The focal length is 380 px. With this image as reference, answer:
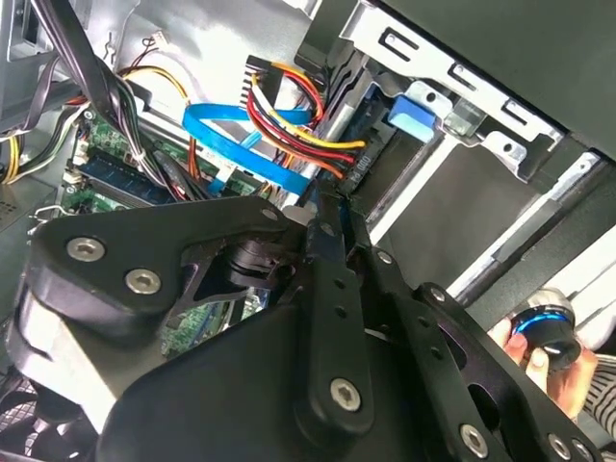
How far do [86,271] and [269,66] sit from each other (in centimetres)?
11.4

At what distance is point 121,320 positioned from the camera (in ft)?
0.212

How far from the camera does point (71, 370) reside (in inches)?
2.58

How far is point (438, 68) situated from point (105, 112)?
17.7 cm

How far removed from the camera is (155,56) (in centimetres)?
27.3

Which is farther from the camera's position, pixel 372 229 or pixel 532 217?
pixel 372 229

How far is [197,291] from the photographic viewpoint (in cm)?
10.4

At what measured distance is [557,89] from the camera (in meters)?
0.115

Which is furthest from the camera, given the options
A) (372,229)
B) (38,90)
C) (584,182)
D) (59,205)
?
(59,205)

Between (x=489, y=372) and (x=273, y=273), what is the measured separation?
0.063 m

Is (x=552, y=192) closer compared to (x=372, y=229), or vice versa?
(x=552, y=192)

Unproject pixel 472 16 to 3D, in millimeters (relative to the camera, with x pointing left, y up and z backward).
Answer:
(-47, 60, -106)

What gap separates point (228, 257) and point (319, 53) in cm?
6.8

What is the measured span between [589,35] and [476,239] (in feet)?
0.340

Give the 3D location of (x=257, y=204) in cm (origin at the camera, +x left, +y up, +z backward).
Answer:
(1.4, 0.7, -11.1)

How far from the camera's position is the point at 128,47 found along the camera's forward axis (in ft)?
0.878

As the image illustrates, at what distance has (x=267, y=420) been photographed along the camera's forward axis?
6.1cm

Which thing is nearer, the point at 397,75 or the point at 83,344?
the point at 83,344

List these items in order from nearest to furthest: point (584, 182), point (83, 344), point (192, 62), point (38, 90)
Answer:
point (83, 344), point (584, 182), point (38, 90), point (192, 62)

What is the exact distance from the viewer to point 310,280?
0.090m

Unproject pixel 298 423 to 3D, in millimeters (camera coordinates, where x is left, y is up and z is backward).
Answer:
(1, -32, -62)

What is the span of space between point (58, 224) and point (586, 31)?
0.465 feet

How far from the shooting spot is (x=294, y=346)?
7.6 cm
